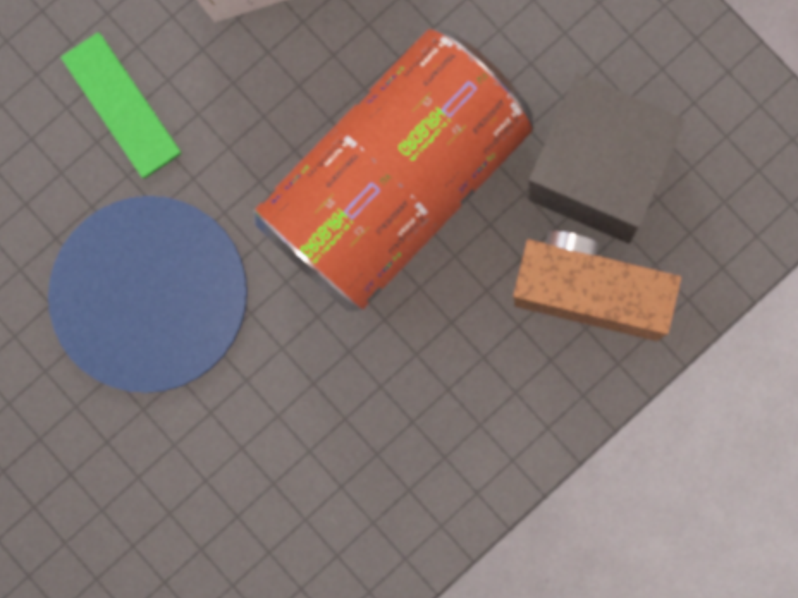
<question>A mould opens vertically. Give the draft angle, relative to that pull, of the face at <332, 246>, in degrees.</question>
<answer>about 72 deg</answer>
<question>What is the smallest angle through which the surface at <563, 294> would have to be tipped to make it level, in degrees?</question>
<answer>about 0 deg</answer>
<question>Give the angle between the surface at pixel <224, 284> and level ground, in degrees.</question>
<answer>about 0 deg</answer>
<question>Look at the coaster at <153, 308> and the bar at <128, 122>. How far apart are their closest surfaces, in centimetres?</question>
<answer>about 0.9 centimetres</answer>
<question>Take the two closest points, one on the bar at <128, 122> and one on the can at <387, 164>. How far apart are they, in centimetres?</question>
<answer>about 6.0 centimetres</answer>
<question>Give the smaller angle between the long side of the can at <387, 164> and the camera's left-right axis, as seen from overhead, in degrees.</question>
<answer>about 46 deg</answer>
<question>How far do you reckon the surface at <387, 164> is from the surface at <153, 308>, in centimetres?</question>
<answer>about 14.3 centimetres</answer>
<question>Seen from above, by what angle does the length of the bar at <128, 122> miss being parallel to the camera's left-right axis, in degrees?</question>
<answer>about 56 deg</answer>
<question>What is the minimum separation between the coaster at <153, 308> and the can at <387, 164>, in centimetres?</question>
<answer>about 2.2 centimetres</answer>
